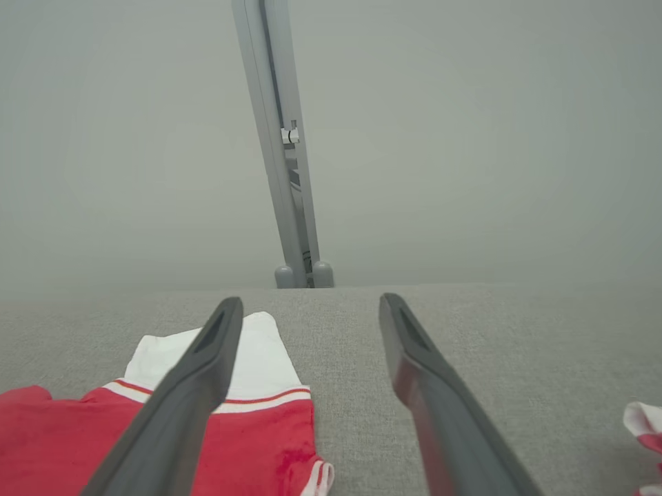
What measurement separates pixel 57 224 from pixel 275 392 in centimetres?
72.5

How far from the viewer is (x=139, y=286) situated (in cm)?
73.9

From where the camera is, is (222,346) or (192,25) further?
(192,25)

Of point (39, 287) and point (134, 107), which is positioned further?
point (39, 287)

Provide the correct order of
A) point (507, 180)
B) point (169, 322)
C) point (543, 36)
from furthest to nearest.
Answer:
1. point (507, 180)
2. point (543, 36)
3. point (169, 322)

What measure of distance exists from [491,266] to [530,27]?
0.360 metres

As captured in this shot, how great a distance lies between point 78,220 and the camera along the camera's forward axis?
0.674 meters

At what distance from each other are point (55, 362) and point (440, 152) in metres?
0.563

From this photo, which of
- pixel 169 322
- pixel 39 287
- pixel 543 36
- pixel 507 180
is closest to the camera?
pixel 169 322

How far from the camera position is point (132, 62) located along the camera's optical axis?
1.760 ft

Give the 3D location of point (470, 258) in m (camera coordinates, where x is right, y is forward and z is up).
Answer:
(0.249, 0.628, -0.021)

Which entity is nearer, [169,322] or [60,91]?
[169,322]

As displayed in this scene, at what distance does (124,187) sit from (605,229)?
84.8cm

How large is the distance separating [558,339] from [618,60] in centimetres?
42.9

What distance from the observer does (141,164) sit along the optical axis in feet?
2.006

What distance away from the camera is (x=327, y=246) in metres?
0.657

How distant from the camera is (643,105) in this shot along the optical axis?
493mm

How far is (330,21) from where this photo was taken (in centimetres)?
49.5

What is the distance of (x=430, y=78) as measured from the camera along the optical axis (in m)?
0.511

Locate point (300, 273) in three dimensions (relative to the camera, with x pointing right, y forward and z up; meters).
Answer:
(-0.064, 0.684, -0.052)

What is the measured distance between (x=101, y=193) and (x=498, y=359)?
2.368 ft

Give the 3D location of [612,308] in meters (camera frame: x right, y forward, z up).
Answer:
(0.245, 0.302, -0.053)

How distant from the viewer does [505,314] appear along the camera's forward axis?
11.94 inches
